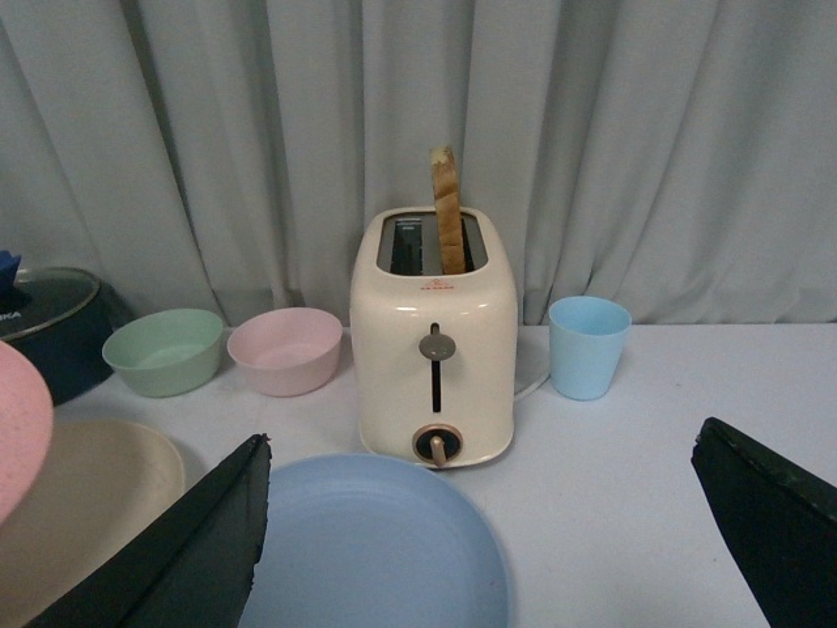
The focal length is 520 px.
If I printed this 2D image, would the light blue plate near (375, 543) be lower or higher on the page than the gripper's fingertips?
In the 2D image, the light blue plate near (375, 543) appears lower than the gripper's fingertips.
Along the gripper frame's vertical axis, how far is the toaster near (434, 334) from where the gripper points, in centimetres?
For the arm to point straight at the toaster near (434, 334), its up/down shift in the tool frame is 11.9 cm down.
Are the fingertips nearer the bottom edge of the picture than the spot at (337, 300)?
Yes.
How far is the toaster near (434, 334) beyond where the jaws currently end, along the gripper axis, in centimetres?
The toaster near (434, 334): 23.1 cm.
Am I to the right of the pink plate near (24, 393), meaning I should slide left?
yes
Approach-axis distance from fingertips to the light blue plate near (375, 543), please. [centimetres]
Around 16.9 cm to go.
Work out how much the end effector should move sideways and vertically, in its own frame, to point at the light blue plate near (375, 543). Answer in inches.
In the tool frame, pointing the fingers straight at the light blue plate near (375, 543) calls for a shift of 1.6 in to the left and 10.2 in down.
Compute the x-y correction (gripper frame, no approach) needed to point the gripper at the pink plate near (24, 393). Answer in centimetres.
The in-plane displacement from the gripper axis to the pink plate near (24, 393) amounts to 28.2 cm to the left and 15.3 cm down.
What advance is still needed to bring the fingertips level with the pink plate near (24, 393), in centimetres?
Around 20.7 cm to go.
